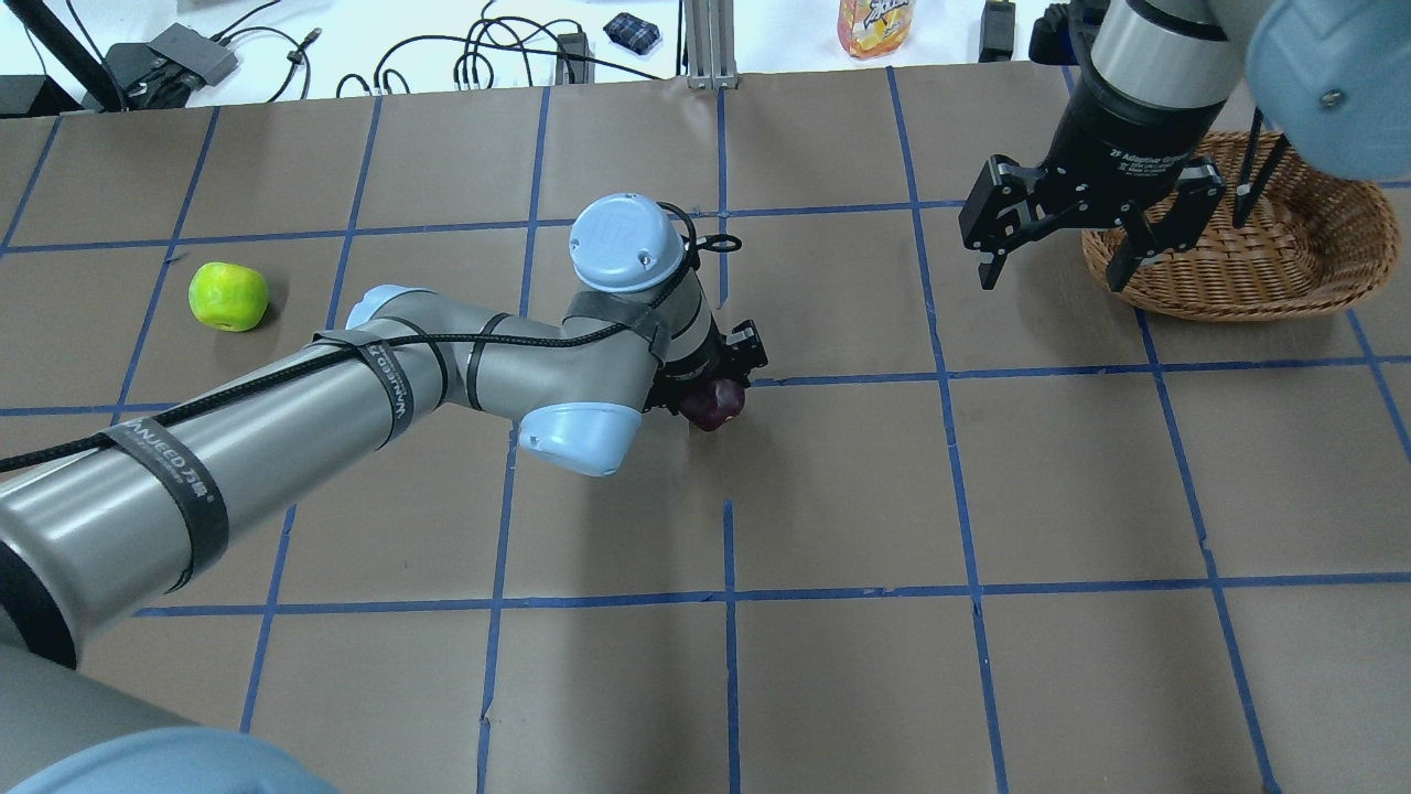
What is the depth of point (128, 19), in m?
1.32
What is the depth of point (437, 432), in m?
0.88
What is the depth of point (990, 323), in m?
0.90
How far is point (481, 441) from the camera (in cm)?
87.1
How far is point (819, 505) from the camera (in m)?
0.82
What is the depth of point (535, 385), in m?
0.53
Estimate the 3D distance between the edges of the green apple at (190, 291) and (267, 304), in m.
0.08
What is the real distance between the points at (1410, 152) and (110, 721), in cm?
45.1
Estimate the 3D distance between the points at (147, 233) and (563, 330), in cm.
82.8
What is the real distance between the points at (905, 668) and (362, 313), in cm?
58.0
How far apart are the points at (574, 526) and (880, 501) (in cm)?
32.7
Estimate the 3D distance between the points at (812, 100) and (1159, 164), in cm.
68.9
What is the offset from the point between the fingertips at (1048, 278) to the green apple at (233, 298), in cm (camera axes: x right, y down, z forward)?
-80.4, -2.8, 33.6
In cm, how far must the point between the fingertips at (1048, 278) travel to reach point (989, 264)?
5.5
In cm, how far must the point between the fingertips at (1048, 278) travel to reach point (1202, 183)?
11.4
